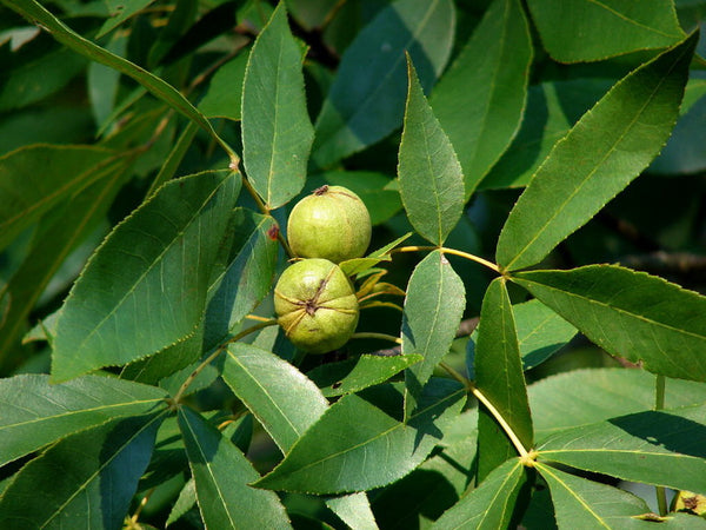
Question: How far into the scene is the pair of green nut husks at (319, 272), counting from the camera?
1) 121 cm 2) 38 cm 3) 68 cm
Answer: 2

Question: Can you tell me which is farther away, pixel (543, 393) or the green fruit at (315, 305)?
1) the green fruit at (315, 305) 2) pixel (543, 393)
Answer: 2

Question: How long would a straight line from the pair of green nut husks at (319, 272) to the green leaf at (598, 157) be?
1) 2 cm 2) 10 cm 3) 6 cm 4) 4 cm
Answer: 2

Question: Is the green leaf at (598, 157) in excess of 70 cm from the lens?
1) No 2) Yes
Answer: 1

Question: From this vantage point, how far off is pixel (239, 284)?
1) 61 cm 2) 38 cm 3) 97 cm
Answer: 2

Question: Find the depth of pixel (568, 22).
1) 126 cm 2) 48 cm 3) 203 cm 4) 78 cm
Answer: 2

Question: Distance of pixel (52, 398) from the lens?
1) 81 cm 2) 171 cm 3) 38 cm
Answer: 3

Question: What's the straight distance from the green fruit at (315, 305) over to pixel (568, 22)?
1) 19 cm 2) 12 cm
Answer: 1

